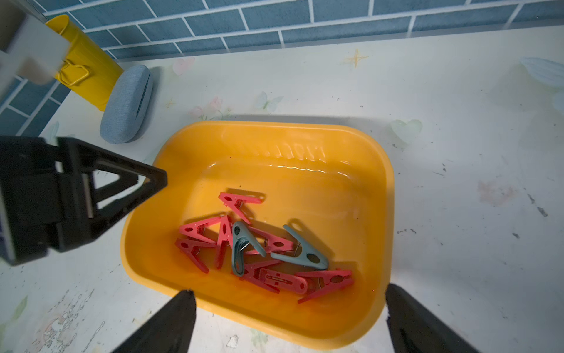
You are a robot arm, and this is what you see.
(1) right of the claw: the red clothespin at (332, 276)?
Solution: yep
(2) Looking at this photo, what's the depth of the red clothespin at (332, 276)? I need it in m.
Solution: 0.191 m or so.
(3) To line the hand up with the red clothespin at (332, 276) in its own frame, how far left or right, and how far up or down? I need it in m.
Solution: It's 0.045 m right and 0.072 m down in the gripper's frame.
